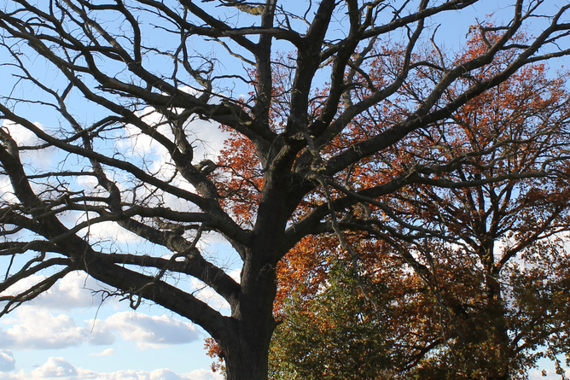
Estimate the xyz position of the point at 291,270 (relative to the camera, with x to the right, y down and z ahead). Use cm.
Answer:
(15, 202, 2033)

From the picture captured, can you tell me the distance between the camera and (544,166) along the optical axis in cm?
1748

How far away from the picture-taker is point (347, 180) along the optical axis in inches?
627

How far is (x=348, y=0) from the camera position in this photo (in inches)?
473

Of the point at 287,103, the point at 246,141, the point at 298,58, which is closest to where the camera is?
the point at 298,58

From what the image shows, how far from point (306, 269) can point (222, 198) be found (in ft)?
15.4

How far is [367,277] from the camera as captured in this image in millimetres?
17316

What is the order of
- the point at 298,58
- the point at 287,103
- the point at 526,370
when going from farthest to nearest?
the point at 526,370
the point at 287,103
the point at 298,58

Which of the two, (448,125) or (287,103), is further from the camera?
(448,125)

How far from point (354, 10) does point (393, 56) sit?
21.0 ft

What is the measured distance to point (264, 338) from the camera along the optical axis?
13184mm

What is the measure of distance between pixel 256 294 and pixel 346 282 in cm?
316

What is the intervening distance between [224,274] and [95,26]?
16.1 feet

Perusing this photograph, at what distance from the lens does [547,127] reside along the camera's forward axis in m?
16.3

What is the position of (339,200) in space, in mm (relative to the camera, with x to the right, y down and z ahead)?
(910, 145, 13213)

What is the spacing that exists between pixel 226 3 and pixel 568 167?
34.3 feet

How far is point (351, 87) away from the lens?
13.3 m

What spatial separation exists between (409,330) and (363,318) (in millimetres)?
2961

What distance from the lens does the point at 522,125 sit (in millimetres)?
19151

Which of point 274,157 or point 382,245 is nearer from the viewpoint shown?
point 274,157

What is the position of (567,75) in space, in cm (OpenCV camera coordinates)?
(793, -326, 2183)

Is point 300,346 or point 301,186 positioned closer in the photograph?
point 301,186

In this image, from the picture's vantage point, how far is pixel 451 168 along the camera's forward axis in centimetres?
1373
